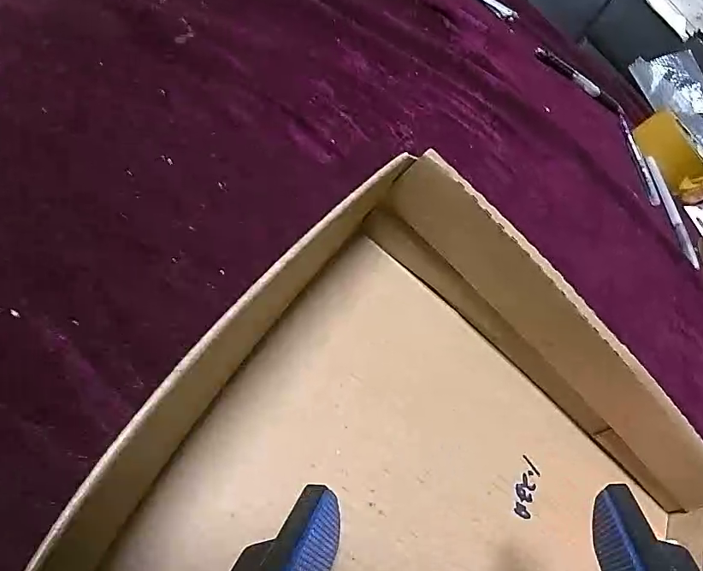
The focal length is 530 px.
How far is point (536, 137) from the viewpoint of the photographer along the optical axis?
1.028 ft

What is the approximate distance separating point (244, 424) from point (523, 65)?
36.7 centimetres

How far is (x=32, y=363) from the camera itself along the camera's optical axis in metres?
0.10

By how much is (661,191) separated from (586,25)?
3.123ft

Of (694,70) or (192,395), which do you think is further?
(694,70)

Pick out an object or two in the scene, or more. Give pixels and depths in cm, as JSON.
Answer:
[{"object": "cardboard box", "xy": [374, 402], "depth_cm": 14.6}]

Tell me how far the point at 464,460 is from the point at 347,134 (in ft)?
0.44

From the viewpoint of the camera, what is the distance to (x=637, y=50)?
3.661 feet

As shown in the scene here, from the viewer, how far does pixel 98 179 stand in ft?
0.45

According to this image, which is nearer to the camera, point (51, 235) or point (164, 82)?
point (51, 235)

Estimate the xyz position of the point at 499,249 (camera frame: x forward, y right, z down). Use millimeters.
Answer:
(162, 46, -12)

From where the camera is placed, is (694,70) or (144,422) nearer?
(144,422)

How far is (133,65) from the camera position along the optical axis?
0.541ft

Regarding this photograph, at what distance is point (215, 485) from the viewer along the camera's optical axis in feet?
0.37

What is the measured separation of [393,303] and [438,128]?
120 mm

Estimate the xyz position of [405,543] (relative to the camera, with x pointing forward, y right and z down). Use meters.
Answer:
(0.125, 0.012, 0.067)

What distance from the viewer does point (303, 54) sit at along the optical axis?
22.1cm

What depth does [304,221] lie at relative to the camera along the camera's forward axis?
17.3 centimetres
